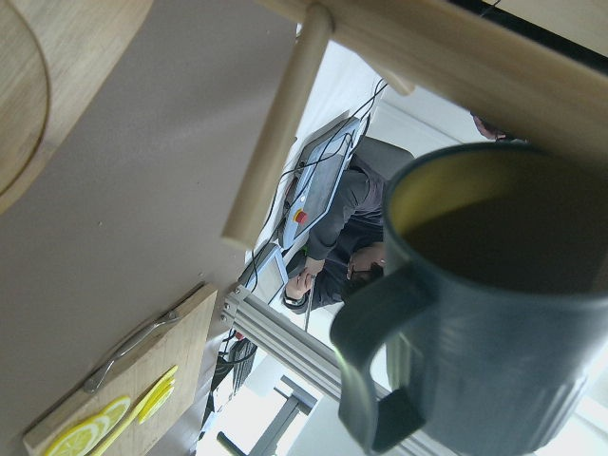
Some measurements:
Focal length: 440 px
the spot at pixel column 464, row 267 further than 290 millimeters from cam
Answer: no
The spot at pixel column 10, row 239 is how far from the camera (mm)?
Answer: about 247 millimeters
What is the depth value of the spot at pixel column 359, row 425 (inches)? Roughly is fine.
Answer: about 6 inches
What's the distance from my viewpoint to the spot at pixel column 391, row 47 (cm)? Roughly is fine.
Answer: about 13 centimeters
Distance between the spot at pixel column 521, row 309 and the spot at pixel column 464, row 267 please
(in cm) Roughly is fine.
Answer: about 6 centimeters
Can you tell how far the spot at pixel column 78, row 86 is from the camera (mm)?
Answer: about 222 millimeters
